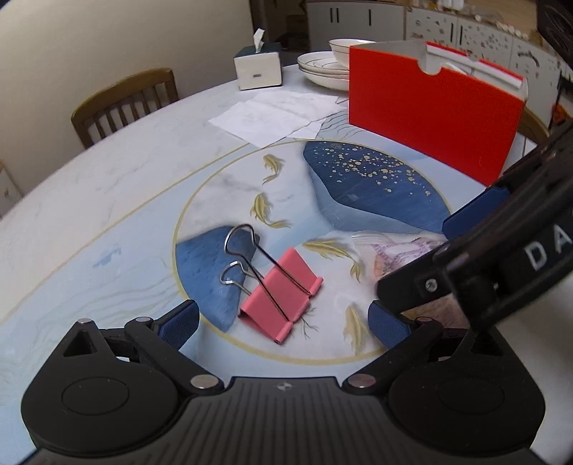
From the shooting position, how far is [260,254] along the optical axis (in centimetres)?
20.0

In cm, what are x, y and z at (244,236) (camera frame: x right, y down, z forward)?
(-3.2, -0.2, 21.4)

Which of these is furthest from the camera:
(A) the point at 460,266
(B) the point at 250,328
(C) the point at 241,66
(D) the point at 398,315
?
(C) the point at 241,66

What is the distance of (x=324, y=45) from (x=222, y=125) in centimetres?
238.7

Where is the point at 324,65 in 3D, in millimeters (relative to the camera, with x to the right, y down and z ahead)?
(78, -331, 432)

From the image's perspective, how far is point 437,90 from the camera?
0.210 metres

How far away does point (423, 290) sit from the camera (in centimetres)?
9.6

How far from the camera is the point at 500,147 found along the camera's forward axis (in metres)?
0.190

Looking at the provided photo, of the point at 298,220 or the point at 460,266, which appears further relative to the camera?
the point at 298,220

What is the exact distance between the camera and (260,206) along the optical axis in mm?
235

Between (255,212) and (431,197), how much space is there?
16.5 cm

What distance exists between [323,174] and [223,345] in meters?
0.183

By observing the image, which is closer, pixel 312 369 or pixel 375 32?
pixel 312 369

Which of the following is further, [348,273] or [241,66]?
[241,66]

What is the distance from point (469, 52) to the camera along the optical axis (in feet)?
3.720

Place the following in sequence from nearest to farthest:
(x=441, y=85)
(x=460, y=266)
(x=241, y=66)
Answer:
(x=460, y=266), (x=441, y=85), (x=241, y=66)

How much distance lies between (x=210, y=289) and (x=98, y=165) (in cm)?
33.4

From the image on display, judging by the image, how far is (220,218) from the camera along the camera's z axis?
9.10 inches

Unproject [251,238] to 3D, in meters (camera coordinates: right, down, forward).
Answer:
(-0.025, 0.000, 0.212)

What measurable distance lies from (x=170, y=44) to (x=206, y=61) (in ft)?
0.672

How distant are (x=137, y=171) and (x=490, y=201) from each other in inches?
14.71

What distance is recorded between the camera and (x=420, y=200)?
0.222 metres

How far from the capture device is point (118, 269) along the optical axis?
203mm
